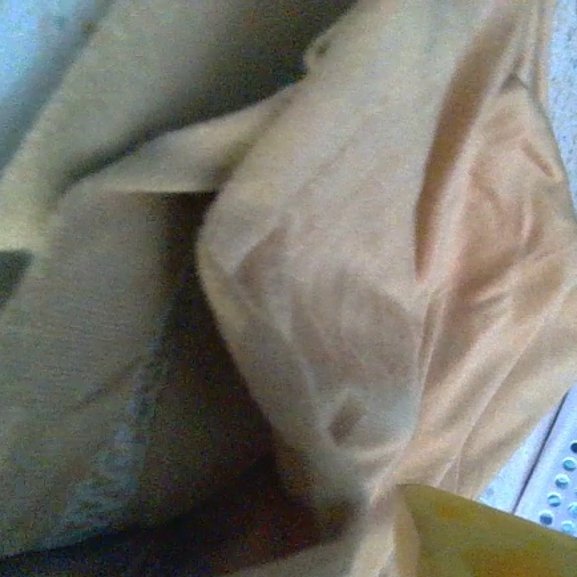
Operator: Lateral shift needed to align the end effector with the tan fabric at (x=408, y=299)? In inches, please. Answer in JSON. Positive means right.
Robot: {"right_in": 0.7}
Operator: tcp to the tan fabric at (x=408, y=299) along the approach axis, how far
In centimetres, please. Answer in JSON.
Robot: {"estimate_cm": 4.7}
